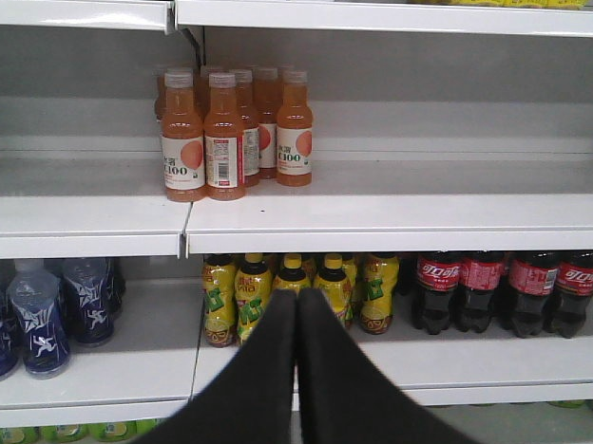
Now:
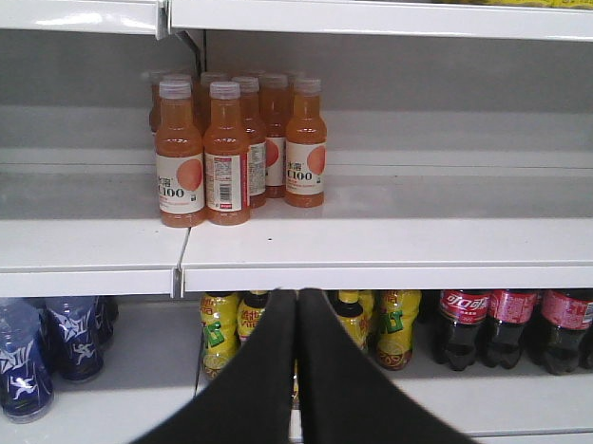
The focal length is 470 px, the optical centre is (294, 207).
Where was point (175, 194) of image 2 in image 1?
[179, 171]
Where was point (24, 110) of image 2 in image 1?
[40, 101]
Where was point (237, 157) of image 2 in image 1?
[233, 140]
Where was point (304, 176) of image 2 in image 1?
[293, 158]
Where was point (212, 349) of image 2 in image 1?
[212, 314]
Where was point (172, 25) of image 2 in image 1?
[178, 22]
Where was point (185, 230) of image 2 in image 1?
[188, 204]
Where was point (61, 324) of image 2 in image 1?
[77, 292]
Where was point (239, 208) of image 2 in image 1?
[235, 185]
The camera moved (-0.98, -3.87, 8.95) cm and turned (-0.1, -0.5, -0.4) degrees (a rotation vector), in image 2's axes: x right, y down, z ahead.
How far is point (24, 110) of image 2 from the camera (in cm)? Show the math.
In image 1: (40, 101)
Lens distortion: small
Corrected for the turn = (40, 101) rotated by (0.1, 0.5, 0.4) degrees = (46, 99)
Parallax in x = 46 - 24 = 22 px
Pixels from centre = 46 - 294 = -248 px
Depth = (focal length * move right - pixels from centre * move ahead) / parallax = (470 * (-0.98) - (-248) * 8.95) / 22 = (-460.6 - (-2219.6)) / 22 = 1759 / 22 = 80.0 cm
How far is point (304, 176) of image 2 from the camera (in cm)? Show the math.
In image 1: (293, 158)
Lens distortion: small
Corrected for the turn = (293, 158) rotated by (0.1, 0.5, 0.4) degrees = (297, 157)
Parallax in y = 157 - 176 = -19 px
Pixels from centre = 157 - 207 = -50 px
Depth = (focal length * move down - pixels from centre * move ahead) / parallax = (470 * (-3.87) - (-50) * 8.95) / (-19) = (-1818.9 - (-447.5)) / (-19) = -1371.4 / (-19) = 72.2 cm
